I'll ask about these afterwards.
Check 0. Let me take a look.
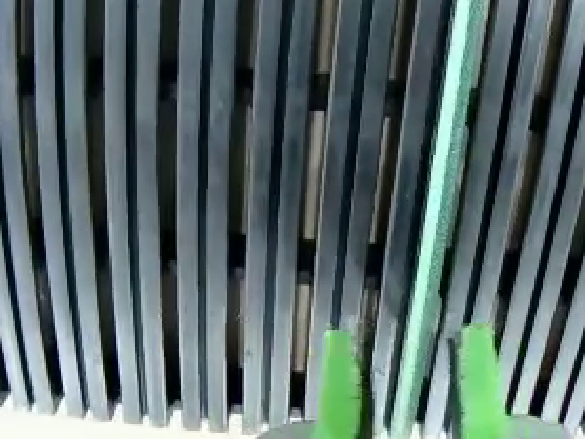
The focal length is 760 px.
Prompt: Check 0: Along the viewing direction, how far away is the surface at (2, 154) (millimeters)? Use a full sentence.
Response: The distance from the camera to the surface at (2, 154) is 163 millimeters.

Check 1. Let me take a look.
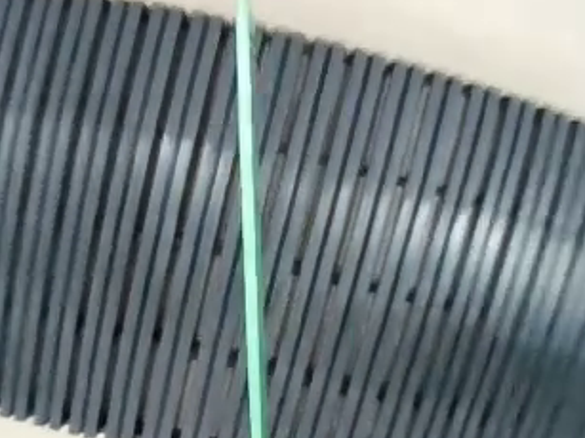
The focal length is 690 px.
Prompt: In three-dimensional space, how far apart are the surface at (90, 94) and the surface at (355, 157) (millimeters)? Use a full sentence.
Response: The segment joining the surface at (90, 94) and the surface at (355, 157) has a length of 105 millimeters.

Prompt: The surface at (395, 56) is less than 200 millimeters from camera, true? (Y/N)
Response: N

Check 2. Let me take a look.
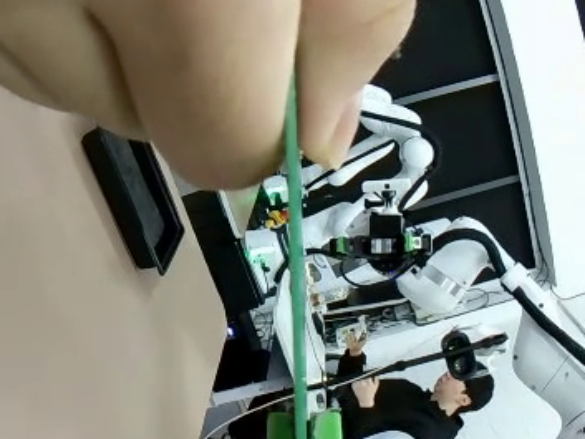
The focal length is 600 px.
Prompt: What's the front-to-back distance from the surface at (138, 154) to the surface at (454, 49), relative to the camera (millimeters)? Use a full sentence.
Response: From the viewpoint, the surface at (454, 49) is farther than the surface at (138, 154) by approximately 3758 millimeters.

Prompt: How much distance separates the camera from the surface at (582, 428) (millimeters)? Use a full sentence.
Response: From the viewpoint of this photo, the surface at (582, 428) is 771 millimeters away.

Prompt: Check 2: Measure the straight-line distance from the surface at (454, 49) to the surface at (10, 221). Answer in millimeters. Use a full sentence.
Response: The estimated distance from the surface at (10, 221) to the surface at (454, 49) is 4536 millimeters.

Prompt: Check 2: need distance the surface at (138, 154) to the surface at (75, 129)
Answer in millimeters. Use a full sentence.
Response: In the real scene, the surface at (138, 154) and the surface at (75, 129) are separated by 144 millimeters, point to point.

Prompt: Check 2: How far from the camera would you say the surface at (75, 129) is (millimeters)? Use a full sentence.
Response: Looking through the camera, the surface at (75, 129) is about 601 millimeters away.

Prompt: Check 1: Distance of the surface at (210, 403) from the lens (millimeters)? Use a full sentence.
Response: The depth at the surface at (210, 403) is 270 millimeters.

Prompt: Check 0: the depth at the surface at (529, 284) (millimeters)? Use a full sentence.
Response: From the lens, the surface at (529, 284) is about 172 millimeters away.

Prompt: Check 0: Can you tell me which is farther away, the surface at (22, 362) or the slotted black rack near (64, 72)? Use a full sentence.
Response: For the surface at (22, 362) versus the slotted black rack near (64, 72), the deeper object is the surface at (22, 362).

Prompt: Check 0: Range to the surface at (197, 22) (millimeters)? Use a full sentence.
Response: The camera sees the surface at (197, 22) at a depth of 148 millimeters.

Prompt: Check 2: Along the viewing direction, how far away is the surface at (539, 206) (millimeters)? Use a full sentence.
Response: The z-distance from the camera to the surface at (539, 206) is 4595 millimeters.

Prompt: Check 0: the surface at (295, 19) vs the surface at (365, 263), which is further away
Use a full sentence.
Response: Between the surface at (295, 19) and the surface at (365, 263), the more distant from the lens is the surface at (365, 263).

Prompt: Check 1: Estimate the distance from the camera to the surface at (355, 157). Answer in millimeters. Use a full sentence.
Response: In camera coordinates, the surface at (355, 157) has a depth of 264 millimeters.

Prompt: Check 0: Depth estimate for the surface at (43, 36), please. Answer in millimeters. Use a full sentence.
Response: The estimated depth of the surface at (43, 36) from the camera is 151 millimeters.

